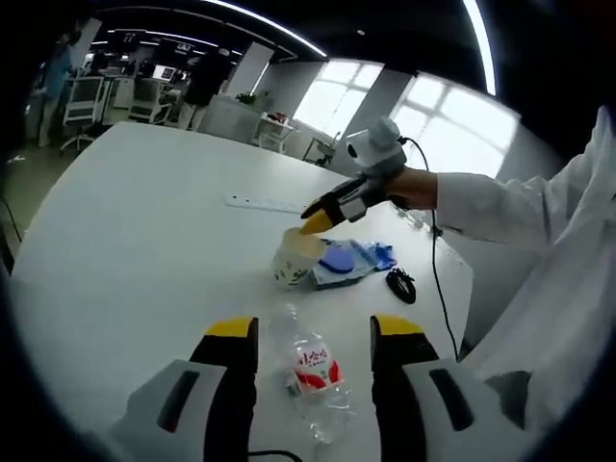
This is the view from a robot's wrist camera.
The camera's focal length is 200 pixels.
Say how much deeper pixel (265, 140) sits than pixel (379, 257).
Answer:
roughly 205.2 cm
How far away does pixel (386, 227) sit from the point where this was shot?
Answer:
roughly 89.8 cm
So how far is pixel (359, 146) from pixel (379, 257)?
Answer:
roughly 38.4 cm
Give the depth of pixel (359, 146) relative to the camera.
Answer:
roughly 25.3 cm
